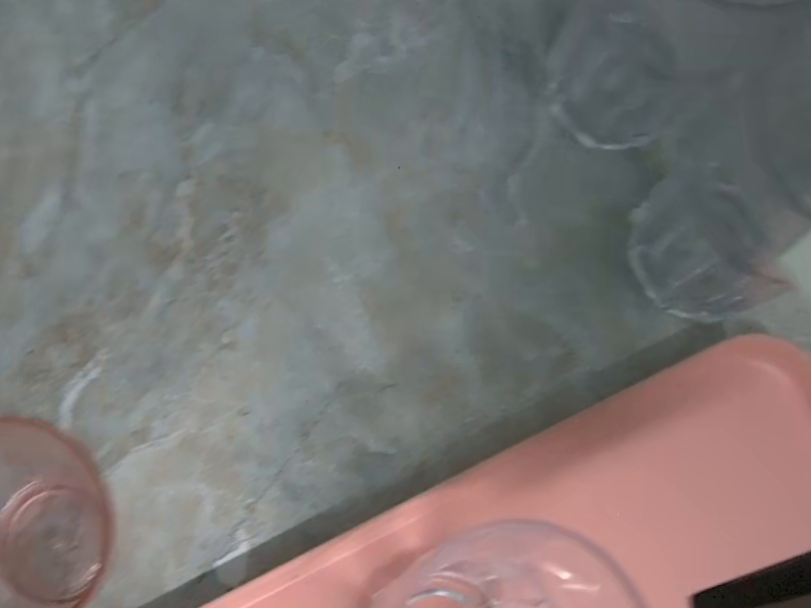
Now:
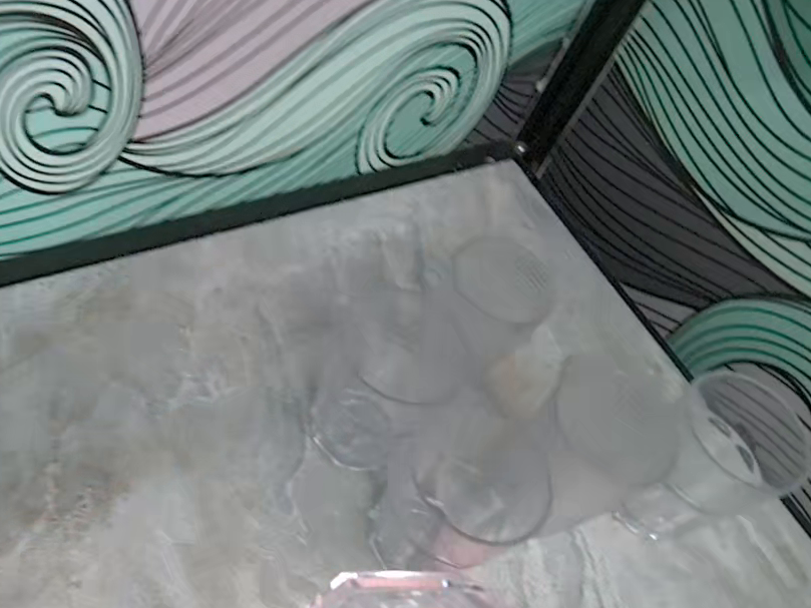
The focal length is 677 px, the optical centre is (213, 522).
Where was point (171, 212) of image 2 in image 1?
out of view
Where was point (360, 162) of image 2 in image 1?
out of view
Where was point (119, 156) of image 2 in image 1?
out of view
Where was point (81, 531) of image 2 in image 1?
[230, 274]
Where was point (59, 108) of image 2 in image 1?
out of view
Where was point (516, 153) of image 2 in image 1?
out of view
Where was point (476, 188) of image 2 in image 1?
out of view
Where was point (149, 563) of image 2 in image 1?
[322, 311]
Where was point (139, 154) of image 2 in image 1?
out of view
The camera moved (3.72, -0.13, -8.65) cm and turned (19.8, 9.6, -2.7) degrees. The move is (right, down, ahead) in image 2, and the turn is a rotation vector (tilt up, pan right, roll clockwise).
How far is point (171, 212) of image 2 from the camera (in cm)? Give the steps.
Match in image 1: out of view, so can't triangulate
Depth ≈ 57.1 cm
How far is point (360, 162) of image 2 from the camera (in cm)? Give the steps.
Match in image 1: out of view, so can't triangulate
Depth ≈ 62.3 cm
